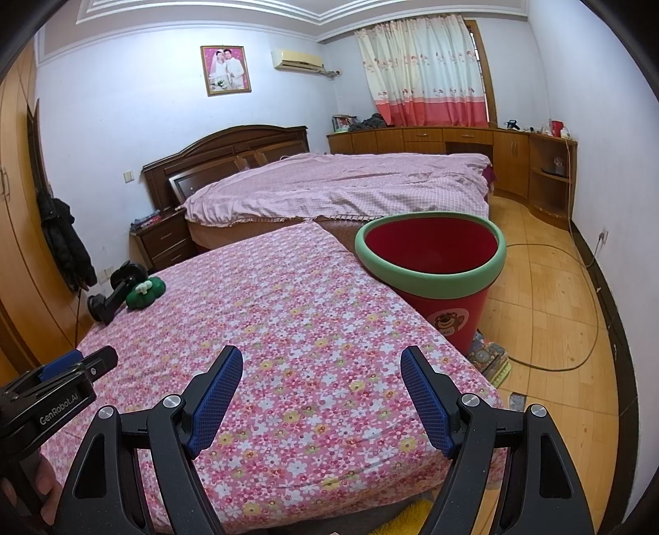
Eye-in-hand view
How far apart, point to point, are the spot at pixel x=314, y=145 and the spot at pixel x=379, y=462? Measure in inches. Reply in plain English. Somewhere around 141.7 inches.
How far apart, point to point, are the spot at pixel x=518, y=328 and the spot at pixel x=171, y=431? Measure in inches. Reply in plain English. Somewhere around 46.1 inches.
How far apart, point to point, are the spot at pixel x=327, y=115 and the spot at pixel x=257, y=76? Measure in inches. Reply in plain English. Somewhere around 52.1 inches.
Under 50 inches from the camera, the spot at pixel x=314, y=145? Answer yes or no. no
I need to know which is nearer the camera, the spot at pixel x=254, y=295 or the spot at pixel x=171, y=431. Reply in plain English. The closer one is the spot at pixel x=171, y=431.
